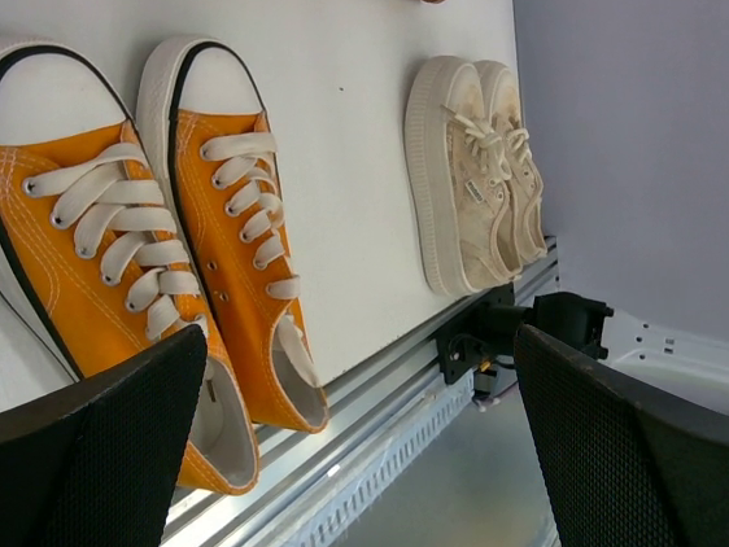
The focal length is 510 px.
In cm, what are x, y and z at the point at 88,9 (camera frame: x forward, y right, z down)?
(27.6, -15.1, -14.4)

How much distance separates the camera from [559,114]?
2.642 ft

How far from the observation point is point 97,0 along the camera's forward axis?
280mm

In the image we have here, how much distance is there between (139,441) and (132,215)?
165 millimetres

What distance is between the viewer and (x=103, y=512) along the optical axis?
3.46 inches

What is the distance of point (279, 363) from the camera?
0.31m

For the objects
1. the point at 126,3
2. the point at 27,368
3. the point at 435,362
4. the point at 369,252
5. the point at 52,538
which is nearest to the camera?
the point at 52,538

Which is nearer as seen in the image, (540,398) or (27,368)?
(540,398)

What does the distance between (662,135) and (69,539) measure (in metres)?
0.85

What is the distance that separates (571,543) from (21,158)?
24.6 centimetres

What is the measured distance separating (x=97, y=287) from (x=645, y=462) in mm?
239

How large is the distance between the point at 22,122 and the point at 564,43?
0.77 m

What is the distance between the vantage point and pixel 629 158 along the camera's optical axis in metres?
0.77

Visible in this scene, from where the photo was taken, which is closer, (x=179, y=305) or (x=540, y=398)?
(x=540, y=398)

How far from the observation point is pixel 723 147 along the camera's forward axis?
27.33 inches

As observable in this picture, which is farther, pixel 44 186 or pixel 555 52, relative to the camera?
pixel 555 52

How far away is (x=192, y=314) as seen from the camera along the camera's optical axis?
25.3cm

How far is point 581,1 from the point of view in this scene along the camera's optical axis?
738 millimetres

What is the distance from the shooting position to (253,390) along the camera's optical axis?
0.31m

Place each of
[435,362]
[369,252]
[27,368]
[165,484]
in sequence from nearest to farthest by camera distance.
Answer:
[165,484] → [27,368] → [369,252] → [435,362]

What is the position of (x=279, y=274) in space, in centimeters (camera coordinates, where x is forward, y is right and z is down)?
(29.2, -4.9, 0.0)

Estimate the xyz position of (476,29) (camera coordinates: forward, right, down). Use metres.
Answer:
(0.628, 0.140, -0.304)

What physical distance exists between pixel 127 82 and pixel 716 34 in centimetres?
73.6
